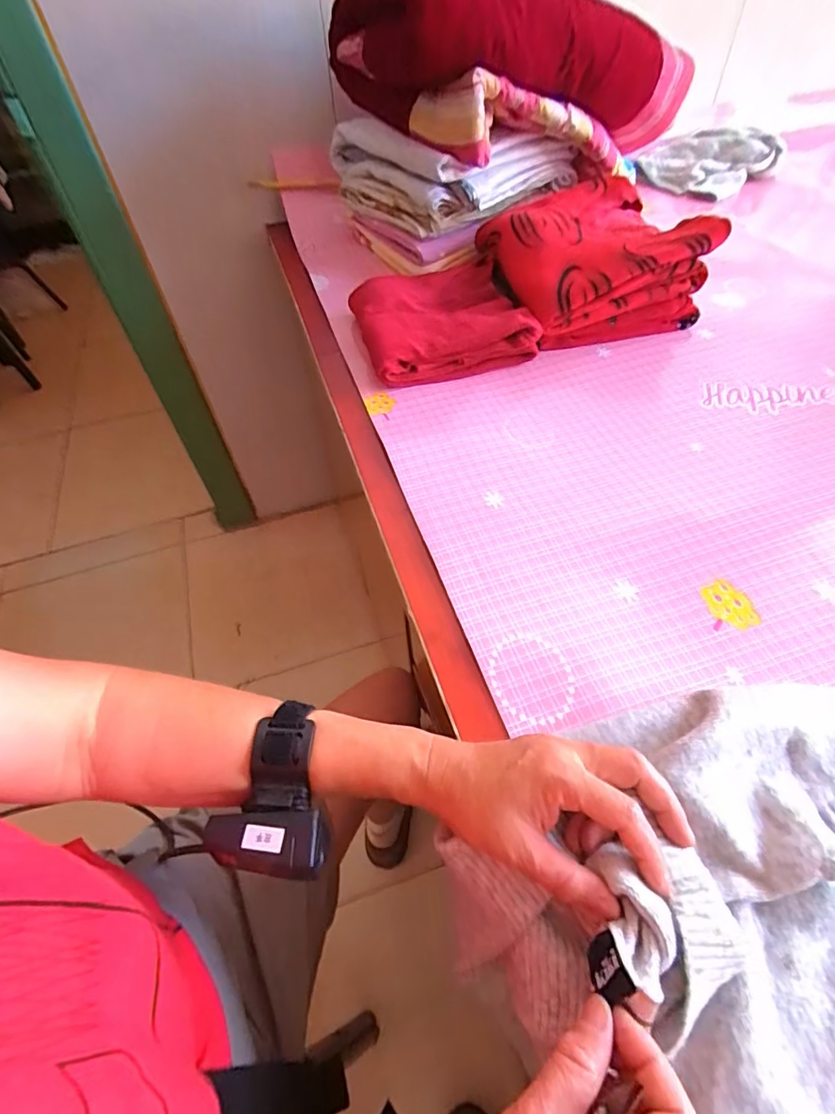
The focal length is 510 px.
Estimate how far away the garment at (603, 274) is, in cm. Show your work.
Opposite edges: (489, 260), (731, 223)
Real size ≈ 32.7 cm
Size in pixels = √((731 − 489)² + (260 − 223)²) = 245 px
Depth = focal length × real size ÷ size in pixels = 510 × 32.7 ÷ 245 = 68.1 cm
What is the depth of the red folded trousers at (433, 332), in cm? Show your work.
Opposite edges: (363, 344), (533, 316)
Real size ≈ 22.7 cm
Size in pixels = √((533 − 363)² + (344 − 316)²) = 172 px
Depth = focal length × real size ÷ size in pixels = 510 × 22.7 ÷ 172 = 67.3 cm
